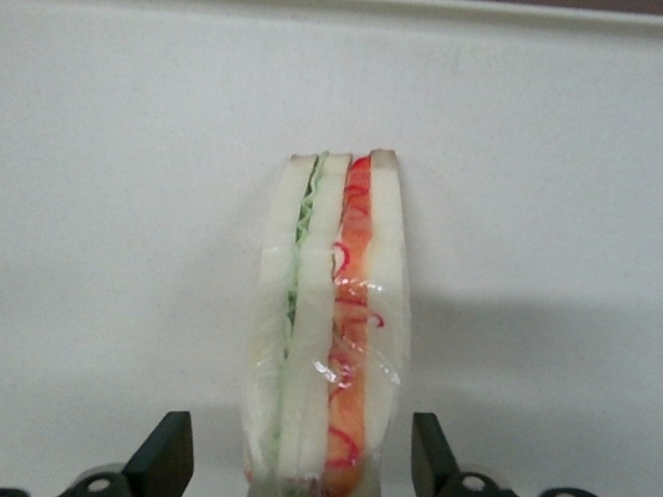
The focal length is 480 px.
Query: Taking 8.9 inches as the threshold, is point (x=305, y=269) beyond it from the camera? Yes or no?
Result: no
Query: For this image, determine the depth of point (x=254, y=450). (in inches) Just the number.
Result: 5.2
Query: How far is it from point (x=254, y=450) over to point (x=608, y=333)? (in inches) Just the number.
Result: 6.8
